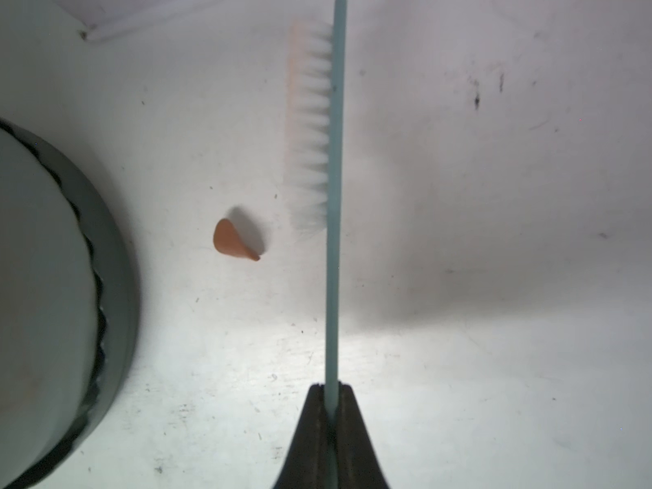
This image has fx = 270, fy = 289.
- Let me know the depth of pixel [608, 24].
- 126 millimetres
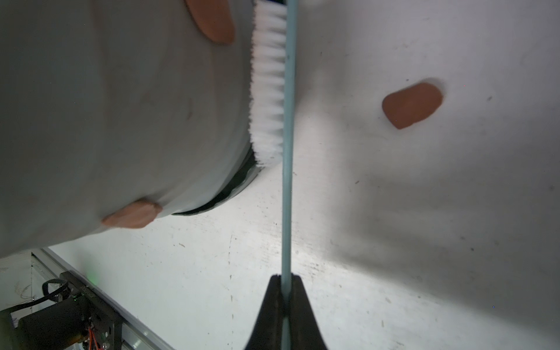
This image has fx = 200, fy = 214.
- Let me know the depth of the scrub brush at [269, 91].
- 80 millimetres
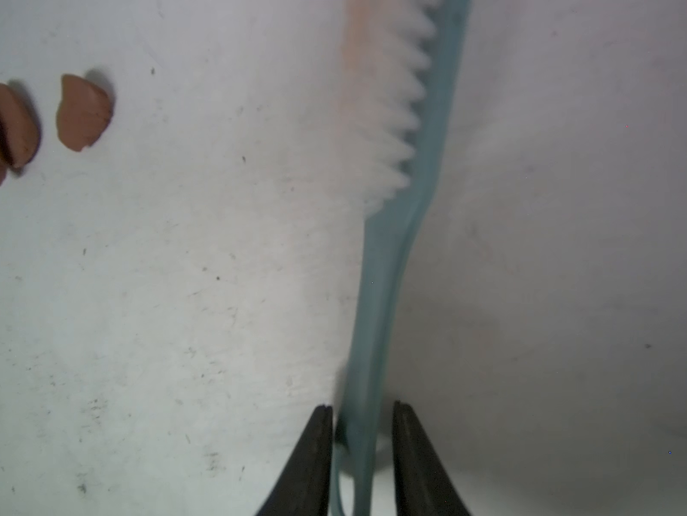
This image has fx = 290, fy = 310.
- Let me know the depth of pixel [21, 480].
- 153 millimetres
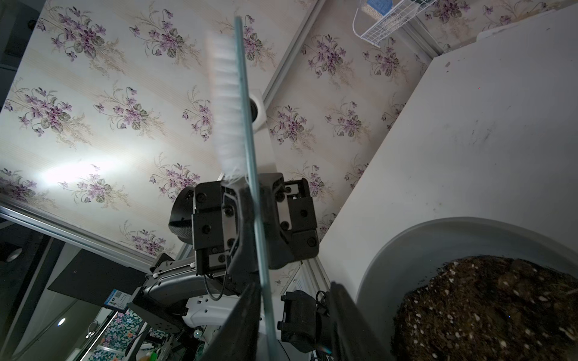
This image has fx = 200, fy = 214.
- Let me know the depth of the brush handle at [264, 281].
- 98 millimetres
